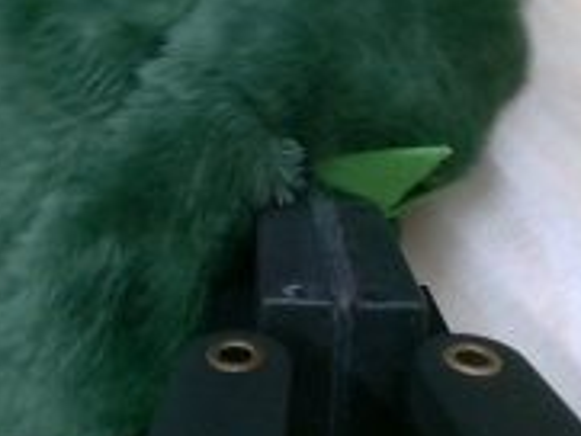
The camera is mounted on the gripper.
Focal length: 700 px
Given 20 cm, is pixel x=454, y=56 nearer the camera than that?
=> Yes.
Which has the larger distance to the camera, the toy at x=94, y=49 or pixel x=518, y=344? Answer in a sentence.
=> That would be pixel x=518, y=344.
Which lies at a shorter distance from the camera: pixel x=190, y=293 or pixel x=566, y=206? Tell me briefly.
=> Closer: pixel x=190, y=293
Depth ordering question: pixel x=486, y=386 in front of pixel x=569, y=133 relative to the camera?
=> Yes.
